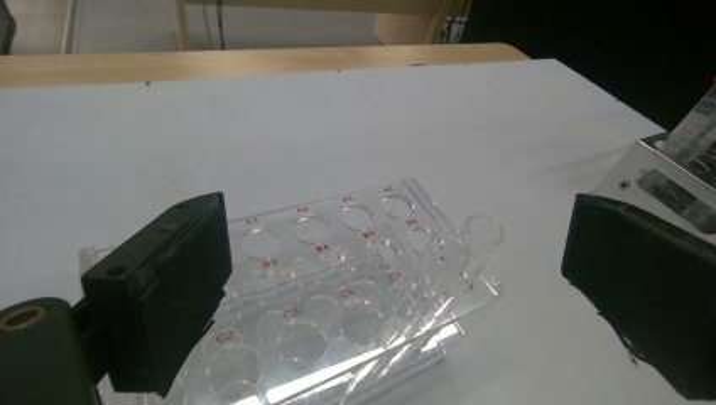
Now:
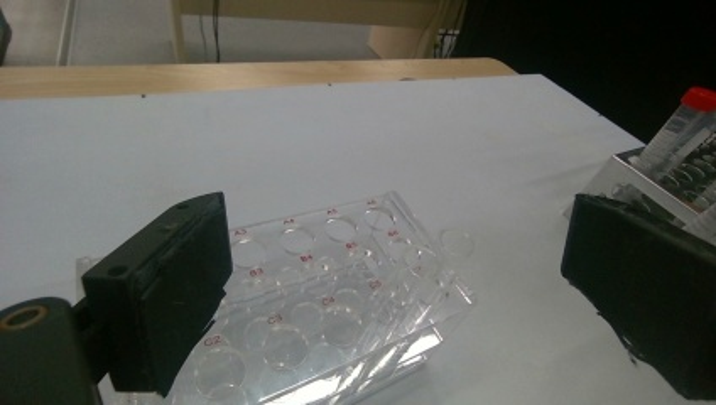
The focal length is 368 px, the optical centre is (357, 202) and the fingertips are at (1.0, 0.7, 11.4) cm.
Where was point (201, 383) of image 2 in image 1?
[213, 381]
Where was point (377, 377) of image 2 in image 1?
[395, 372]
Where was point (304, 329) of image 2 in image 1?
[321, 323]
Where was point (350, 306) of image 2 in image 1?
[368, 298]
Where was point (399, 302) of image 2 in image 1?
[421, 295]
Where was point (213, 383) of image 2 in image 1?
[226, 381]
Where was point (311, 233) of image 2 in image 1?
[326, 222]
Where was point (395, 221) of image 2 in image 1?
[414, 209]
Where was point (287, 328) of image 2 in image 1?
[304, 322]
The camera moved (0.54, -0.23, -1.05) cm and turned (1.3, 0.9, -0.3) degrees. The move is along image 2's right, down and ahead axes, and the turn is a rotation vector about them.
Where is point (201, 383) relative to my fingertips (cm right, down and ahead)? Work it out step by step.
In image 1: (213, 381)
Lens distortion: small, but the point shifts too little to triangulate reliably
Estimated depth ~ 12.7 cm
Right of the camera = (x - centre x) * depth / focal length = (201 - 357) * 12.7 / 368 = -5.4 cm
Down from the camera = (y - centre y) * depth / focal length = (383 - 202) * 12.7 / 368 = 6.2 cm
From the fingertips = (right, down, depth) - fingertips = (-5.4, 6.2, 12.7) - (1.0, 0.7, 11.4) = (-6.4, 5.5, 1.3) cm
Is that point where the fingertips would close? no
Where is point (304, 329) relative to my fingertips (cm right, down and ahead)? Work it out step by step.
In image 1: (321, 323)
Lens distortion: small
Corrected for the turn = (321, 323) rotated by (-1.3, -0.9, 0.3) degrees = (314, 332)
Parallax in x = 314 - 304 = 10 px
Pixels from centre = 314 - 357 = -43 px
Depth = (focal length * move right - pixels from centre * move ahead) / parallax = (368 * 0.54 - (-43) * (-1.05)) / 10 = (198.72 - 45.15) / 10 = 153.57 / 10 = 15.4 cm
Right of the camera = (x - centre x) * depth / focal length = (304 - 357) * 15.4 / 368 = -2.2 cm
Down from the camera = (y - centre y) * depth / focal length = (329 - 202) * 15.4 / 368 = 5.3 cm
From the fingertips = (right, down, depth) - fingertips = (-2.2, 5.3, 15.4) - (1.0, 0.7, 11.4) = (-3.2, 4.6, 4.0) cm
Is that point where the fingertips would close? no
